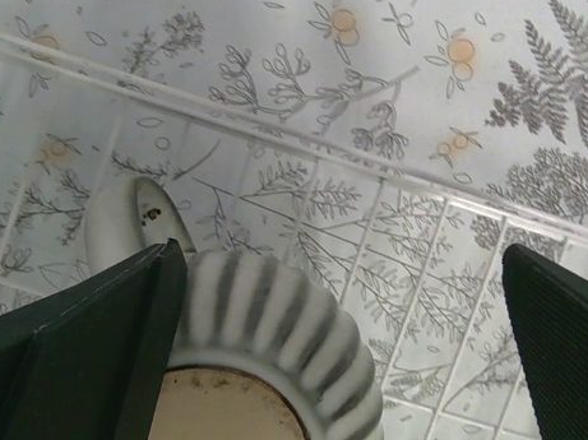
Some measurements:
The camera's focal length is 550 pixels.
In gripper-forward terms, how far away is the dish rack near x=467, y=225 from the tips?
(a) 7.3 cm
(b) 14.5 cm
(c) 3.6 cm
(a) 7.3 cm
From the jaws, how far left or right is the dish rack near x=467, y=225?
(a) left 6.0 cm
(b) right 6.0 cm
(b) right 6.0 cm
